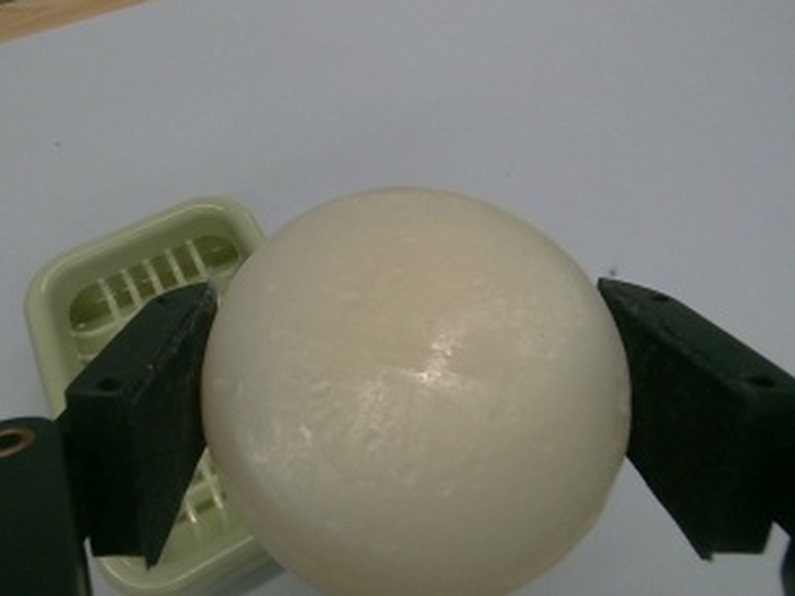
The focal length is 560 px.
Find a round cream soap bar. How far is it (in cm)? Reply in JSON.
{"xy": [418, 377], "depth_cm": 7.2}
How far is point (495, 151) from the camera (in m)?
0.260
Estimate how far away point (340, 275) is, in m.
0.081
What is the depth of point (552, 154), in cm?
25.8
